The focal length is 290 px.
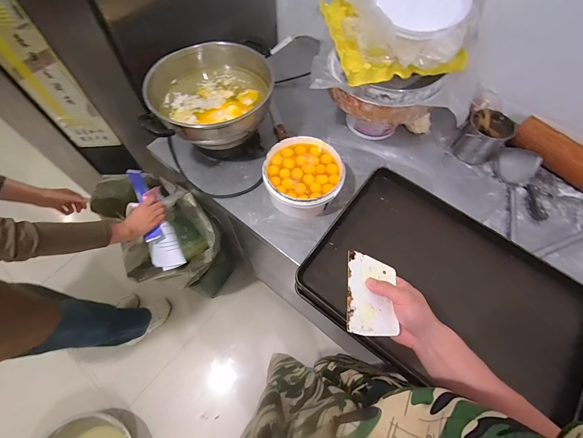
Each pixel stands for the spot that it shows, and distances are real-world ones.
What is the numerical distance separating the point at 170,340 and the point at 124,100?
1.053m

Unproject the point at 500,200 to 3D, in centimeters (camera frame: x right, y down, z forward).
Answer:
(58.8, -5.3, 80.4)

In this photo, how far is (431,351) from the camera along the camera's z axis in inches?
16.16

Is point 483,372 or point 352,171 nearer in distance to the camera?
point 483,372

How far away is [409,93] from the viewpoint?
691mm

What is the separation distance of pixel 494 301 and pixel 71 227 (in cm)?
97.1

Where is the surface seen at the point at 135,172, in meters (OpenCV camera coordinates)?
(-0.474, -0.142, 0.867)

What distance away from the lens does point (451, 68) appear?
673 mm

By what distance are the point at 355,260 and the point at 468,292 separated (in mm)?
392

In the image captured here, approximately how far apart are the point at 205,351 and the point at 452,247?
3.843 feet

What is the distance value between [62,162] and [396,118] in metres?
1.291

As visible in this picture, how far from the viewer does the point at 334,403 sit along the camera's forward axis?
1.421ft

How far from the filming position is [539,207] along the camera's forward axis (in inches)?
30.69

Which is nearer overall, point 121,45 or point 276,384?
point 276,384

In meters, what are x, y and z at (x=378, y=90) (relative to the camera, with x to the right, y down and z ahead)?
(0.210, -0.310, 0.693)

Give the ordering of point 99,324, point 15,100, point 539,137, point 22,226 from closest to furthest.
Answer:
point 22,226 → point 539,137 → point 15,100 → point 99,324

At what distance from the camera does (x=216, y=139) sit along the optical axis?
77.3 centimetres

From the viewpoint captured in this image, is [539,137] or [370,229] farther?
[539,137]

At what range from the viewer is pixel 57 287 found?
1.516 meters

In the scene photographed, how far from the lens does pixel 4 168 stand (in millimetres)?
1562

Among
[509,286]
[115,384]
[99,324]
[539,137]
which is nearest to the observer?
[509,286]

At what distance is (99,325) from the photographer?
1071 mm

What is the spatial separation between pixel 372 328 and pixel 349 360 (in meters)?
0.388
